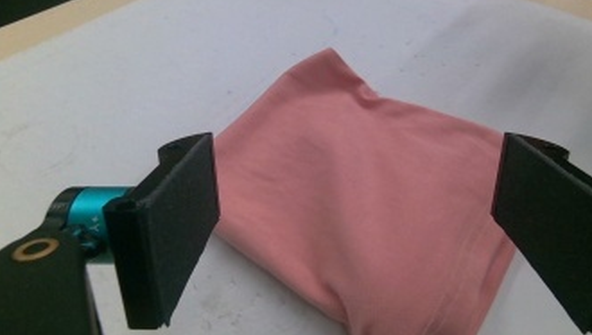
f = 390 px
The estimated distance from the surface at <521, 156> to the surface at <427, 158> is 16.7cm.
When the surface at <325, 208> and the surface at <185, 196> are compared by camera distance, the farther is the surface at <325, 208>.
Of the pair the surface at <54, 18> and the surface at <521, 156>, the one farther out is the surface at <54, 18>.
